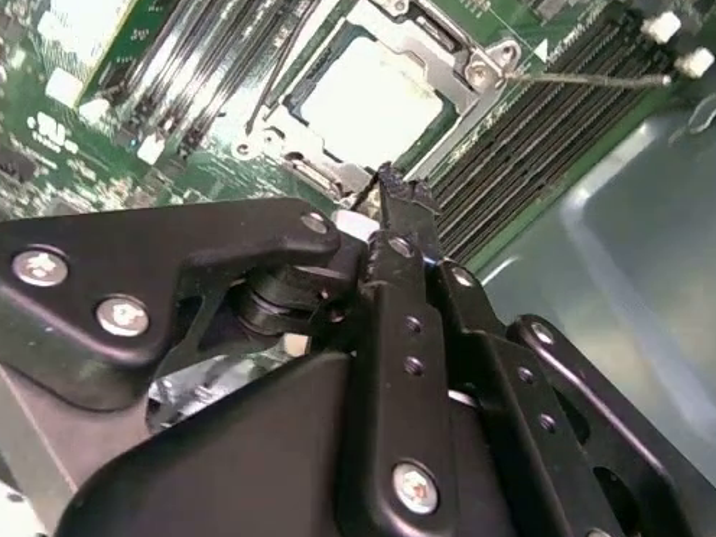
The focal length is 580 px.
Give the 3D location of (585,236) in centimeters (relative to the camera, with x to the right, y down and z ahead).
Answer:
(9.0, -1.3, 22.7)

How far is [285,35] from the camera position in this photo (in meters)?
0.203

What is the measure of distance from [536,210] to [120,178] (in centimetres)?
17.7

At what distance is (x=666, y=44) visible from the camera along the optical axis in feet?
0.643

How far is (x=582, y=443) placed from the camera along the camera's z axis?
0.337 feet

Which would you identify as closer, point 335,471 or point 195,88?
point 335,471

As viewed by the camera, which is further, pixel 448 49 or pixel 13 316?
pixel 448 49

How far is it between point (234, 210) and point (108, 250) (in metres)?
0.029

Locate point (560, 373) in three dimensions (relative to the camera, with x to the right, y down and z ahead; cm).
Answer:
(3.8, 2.0, 10.9)

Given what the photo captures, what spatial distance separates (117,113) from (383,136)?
10.0cm

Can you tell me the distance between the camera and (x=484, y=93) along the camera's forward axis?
0.708 feet

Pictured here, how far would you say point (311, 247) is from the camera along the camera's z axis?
0.111m

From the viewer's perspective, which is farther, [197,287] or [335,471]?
[197,287]

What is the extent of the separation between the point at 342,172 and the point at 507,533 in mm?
174

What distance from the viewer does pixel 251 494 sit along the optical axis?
6.2 centimetres

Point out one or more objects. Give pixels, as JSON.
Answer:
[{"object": "thin wire lever", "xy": [602, 80]}]

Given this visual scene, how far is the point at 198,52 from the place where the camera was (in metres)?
0.204

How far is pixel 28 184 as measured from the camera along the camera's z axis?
236mm
